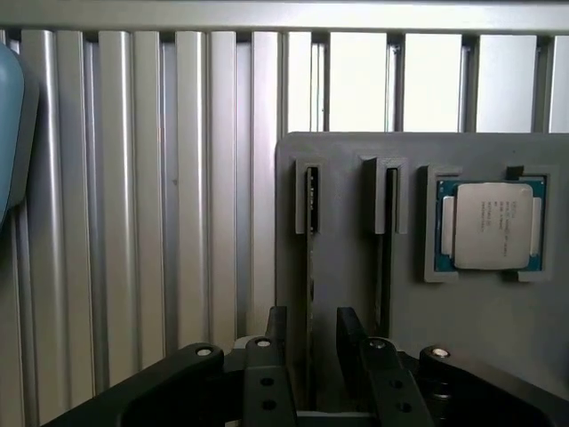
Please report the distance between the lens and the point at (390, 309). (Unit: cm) 17.3 cm.
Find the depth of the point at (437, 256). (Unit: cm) 17.2 cm.
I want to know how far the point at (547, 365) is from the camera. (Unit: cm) 18.8 cm.
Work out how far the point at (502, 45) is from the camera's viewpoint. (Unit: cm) 18.4 cm.
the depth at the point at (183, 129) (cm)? 18.8 cm.
